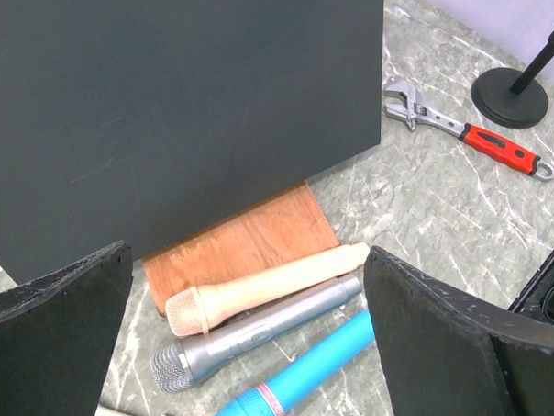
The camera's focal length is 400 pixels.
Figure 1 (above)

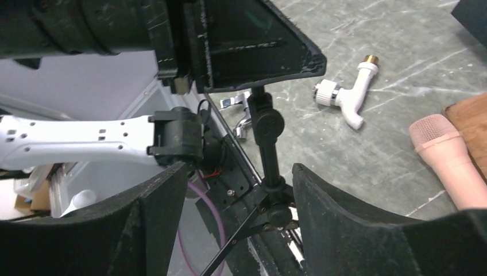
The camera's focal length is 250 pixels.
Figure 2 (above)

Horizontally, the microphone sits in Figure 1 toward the left.
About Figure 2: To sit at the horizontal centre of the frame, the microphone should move left.
